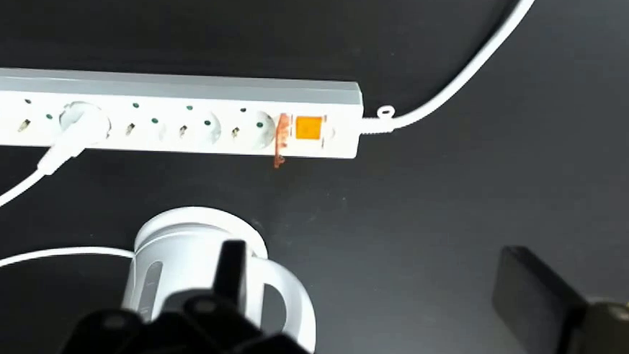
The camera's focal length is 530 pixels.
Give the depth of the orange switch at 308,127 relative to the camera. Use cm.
41.0 cm
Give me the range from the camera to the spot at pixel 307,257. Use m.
0.551 m
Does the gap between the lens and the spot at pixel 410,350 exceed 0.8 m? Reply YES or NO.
NO
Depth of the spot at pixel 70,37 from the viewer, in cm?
39.5 cm
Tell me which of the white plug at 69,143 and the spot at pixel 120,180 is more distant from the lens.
the spot at pixel 120,180
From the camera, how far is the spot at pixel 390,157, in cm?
47.8 cm
